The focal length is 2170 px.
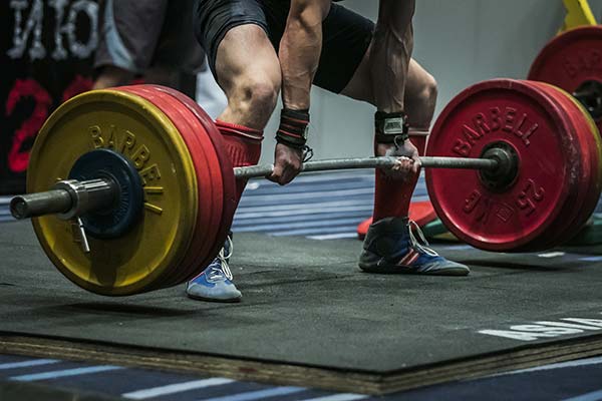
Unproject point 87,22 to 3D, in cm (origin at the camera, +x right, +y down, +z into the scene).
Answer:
(-96, -80, 972)

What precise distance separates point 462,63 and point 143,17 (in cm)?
383

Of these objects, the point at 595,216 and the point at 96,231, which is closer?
the point at 96,231

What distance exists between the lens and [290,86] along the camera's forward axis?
4.80m

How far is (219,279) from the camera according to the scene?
4.79 m

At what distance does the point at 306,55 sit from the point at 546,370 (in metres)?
1.22

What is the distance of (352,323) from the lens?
14.0 ft

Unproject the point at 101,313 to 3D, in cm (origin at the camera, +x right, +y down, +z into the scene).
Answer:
(-40, 23, 439)

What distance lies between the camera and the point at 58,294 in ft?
15.8

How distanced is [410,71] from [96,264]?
5.02ft

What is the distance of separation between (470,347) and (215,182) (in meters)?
0.68

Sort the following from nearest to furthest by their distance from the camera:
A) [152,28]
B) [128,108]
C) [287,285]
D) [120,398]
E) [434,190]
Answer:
[120,398], [128,108], [287,285], [434,190], [152,28]

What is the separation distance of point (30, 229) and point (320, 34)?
2.68 meters

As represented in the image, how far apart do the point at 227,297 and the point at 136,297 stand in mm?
211

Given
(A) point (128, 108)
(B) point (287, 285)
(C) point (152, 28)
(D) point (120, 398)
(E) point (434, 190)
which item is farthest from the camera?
(C) point (152, 28)

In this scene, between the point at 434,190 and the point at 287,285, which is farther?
the point at 434,190

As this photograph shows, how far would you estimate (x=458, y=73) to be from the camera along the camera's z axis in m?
11.9

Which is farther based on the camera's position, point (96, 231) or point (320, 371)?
point (96, 231)

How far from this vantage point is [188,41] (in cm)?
862

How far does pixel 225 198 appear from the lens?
14.0 ft

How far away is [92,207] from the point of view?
4257mm

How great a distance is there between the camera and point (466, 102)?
20.2 feet

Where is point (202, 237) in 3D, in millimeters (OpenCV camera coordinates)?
(-191, 71, 4195)
